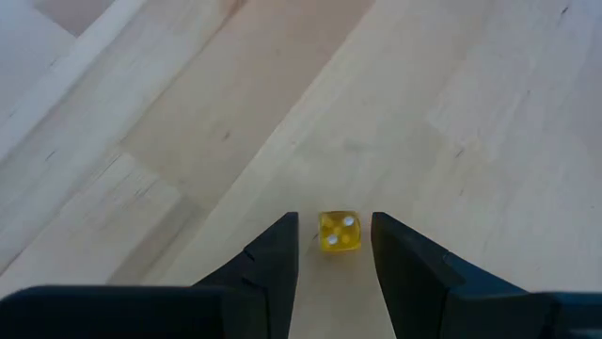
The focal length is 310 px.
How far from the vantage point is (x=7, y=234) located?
0.363 ft

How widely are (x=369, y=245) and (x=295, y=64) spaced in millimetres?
85

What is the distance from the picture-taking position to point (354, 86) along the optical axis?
138 mm

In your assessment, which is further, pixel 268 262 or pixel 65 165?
pixel 65 165

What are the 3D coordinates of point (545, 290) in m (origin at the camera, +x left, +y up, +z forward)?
(-0.099, -0.048, 0.123)

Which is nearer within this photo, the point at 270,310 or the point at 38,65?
the point at 270,310

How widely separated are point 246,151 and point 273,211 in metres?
0.027

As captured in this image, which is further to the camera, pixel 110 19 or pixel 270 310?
pixel 110 19

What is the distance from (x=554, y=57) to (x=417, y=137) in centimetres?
8.9

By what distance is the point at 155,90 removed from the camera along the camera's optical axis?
0.129 metres

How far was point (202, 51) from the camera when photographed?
136mm

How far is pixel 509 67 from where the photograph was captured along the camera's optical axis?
14.8cm

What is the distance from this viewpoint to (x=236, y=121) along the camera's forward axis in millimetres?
129

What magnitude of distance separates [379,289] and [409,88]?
89 millimetres

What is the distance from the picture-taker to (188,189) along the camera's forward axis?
12.0 cm

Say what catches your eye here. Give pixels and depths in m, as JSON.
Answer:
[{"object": "small yellow die", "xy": [338, 232], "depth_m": 0.113}]

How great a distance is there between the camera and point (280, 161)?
0.414ft

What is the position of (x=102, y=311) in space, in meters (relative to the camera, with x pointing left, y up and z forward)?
(0.024, -0.017, 0.037)
